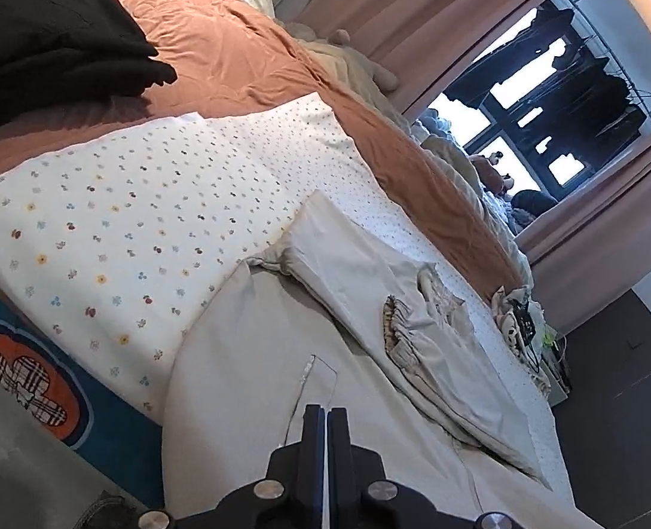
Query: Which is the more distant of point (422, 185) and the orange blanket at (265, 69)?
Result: point (422, 185)
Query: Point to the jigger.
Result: not in frame
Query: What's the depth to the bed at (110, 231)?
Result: 0.250 metres
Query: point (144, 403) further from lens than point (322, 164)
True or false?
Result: false
